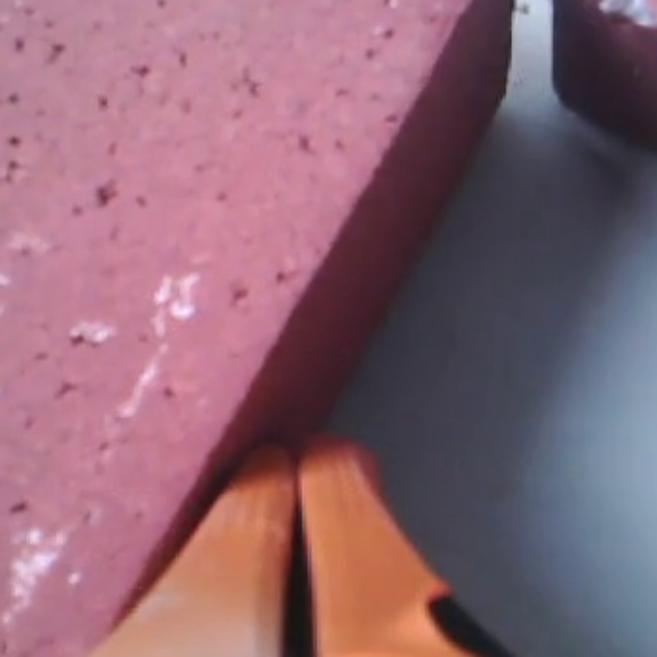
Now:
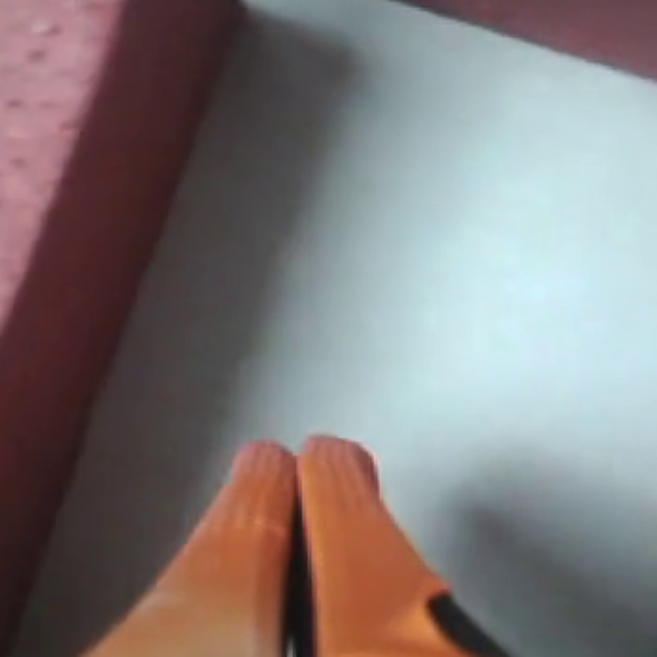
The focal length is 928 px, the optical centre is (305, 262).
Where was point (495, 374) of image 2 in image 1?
out of view
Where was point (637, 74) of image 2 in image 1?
out of view
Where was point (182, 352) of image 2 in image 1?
[426, 380]
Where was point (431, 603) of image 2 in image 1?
on the gripper
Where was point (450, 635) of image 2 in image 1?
on the gripper
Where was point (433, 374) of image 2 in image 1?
out of view
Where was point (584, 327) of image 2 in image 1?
out of view
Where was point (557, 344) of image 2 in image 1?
out of view
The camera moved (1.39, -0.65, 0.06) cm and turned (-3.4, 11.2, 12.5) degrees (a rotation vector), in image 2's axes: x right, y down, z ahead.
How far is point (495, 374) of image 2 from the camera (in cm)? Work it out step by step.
Match in image 1: out of view, so can't triangulate
Depth: about 15.7 cm
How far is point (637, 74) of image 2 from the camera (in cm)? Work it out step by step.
Match in image 1: out of view, so can't triangulate
Depth: about 15.5 cm
